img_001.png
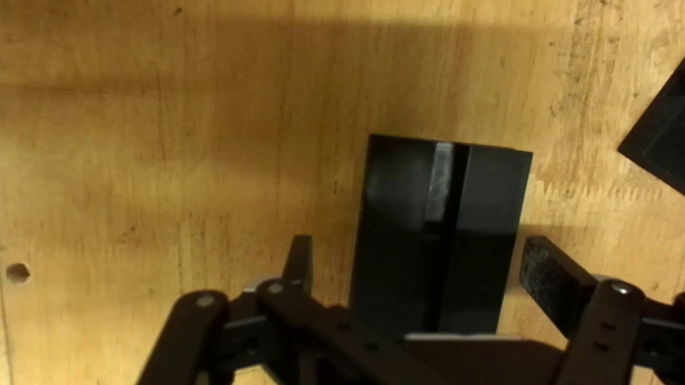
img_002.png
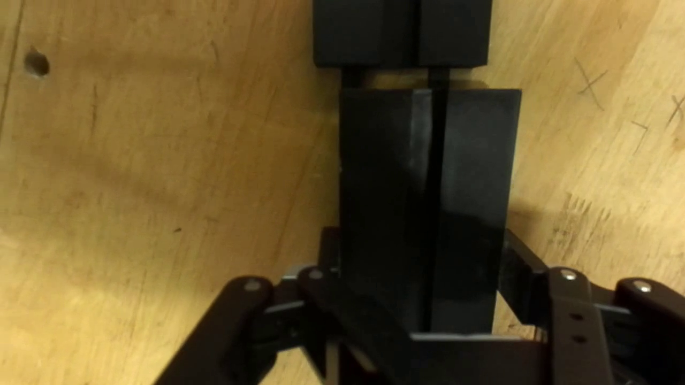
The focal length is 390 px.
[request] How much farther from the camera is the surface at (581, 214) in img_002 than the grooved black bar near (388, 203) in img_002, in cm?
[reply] 3.1
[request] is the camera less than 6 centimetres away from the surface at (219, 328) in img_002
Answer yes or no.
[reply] no
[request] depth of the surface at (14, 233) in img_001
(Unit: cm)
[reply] 16.8
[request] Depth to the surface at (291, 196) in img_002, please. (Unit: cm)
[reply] 16.9
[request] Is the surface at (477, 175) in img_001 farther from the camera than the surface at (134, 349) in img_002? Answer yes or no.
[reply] no
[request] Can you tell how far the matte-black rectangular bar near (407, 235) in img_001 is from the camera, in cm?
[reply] 16.4
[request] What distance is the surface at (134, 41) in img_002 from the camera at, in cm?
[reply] 15.4
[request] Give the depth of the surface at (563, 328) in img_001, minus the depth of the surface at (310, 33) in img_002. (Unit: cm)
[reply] -2.3
